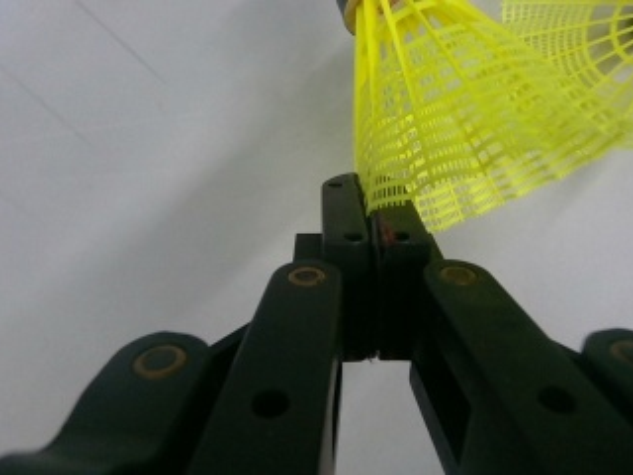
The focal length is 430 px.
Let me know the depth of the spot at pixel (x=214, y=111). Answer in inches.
The spot at pixel (x=214, y=111) sits about 5.7 in away.
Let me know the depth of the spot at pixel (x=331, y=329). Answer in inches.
The spot at pixel (x=331, y=329) sits about 2.6 in away.
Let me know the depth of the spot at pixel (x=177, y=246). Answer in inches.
The spot at pixel (x=177, y=246) sits about 5.8 in away.
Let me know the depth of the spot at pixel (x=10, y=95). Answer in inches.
The spot at pixel (x=10, y=95) sits about 5.4 in away.
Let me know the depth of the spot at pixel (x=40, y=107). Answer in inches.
The spot at pixel (x=40, y=107) sits about 5.4 in away.
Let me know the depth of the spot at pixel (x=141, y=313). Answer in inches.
The spot at pixel (x=141, y=313) sits about 5.8 in away.
